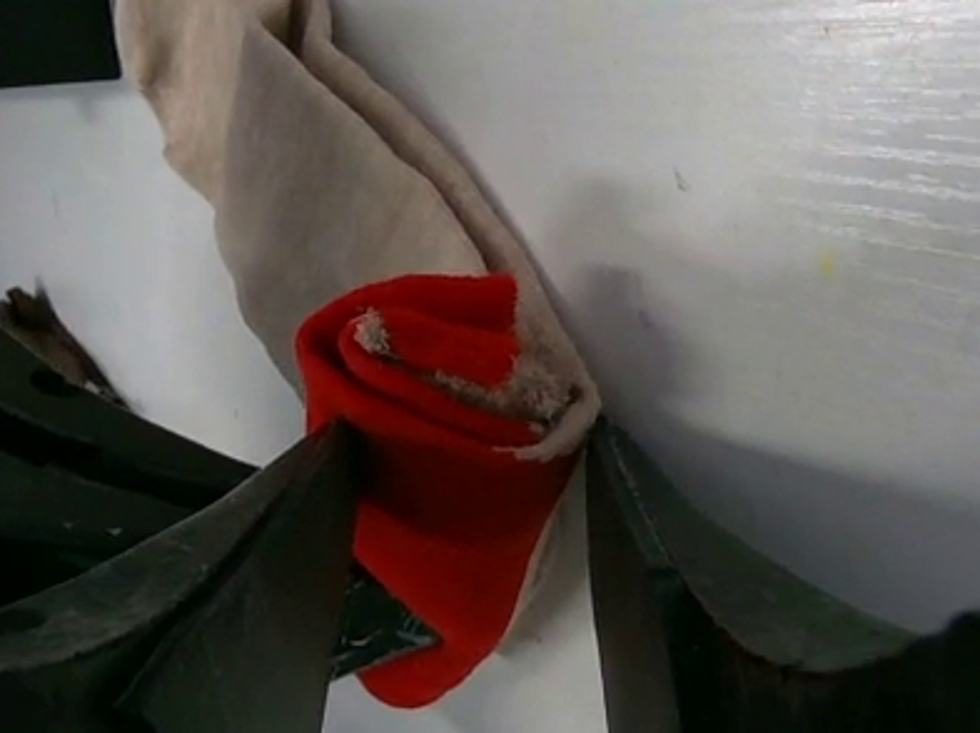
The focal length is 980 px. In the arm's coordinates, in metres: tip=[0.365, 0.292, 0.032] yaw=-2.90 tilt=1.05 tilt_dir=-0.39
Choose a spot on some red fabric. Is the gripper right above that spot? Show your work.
Red fabric: pixel (452, 514)
Spot straight below the gripper: (566, 415)
Error right in the image ≈ 0.008 m (measured in the arm's xy plane; from this camera angle, the point appears left of the landing spot)
Error up in the image ≈ -0.005 m
Image right, in the arm's axes = (cos(yaw), sin(yaw)) = (cos(-2.90), sin(-2.90)) = (-0.971, -0.239)
Image up, in the arm's axes = (-sin(yaw), cos(yaw)) = (0.239, -0.971)
Move = error right × image right + error up × image up = 0.008 × (-0.971, -0.239) + (-0.005) × (0.239, -0.971) = (-0.009, 0.003) m
Target = tip + move = (0.365, 0.292) + (-0.009, 0.003) = (0.356, 0.295) m
Distance to move = √((-0.009)² + 0.003²) = 0.009 m
Lined up (within 0.02 m)? 0.009 < 0.02, so yes
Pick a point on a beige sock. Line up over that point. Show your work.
Beige sock: pixel (337, 193)
Spot straight below the gripper: (566, 415)
Error right in the image ≈ -0.043 m
Error up in the image ≈ 0.031 m
Image right, in the arm's axes = (cos(yaw), sin(yaw)) = (cos(-2.90), sin(-2.90)) = (-0.971, -0.239)
Image up, in the arm's axes = (-sin(yaw), cos(yaw)) = (0.239, -0.971)
Move = error right × image right + error up × image up = -0.043 × (-0.971, -0.239) + 0.031 × (0.239, -0.971) = (0.049, -0.020) m
Target = tip + move = (0.365, 0.292) + (0.049, -0.020) = (0.414, 0.272) m
Distance to move = √(0.049² + (-0.020)²) = 0.053 m
Lined up to begin with (within 0.02 m)? 0.053 ≥ 0.02, so no
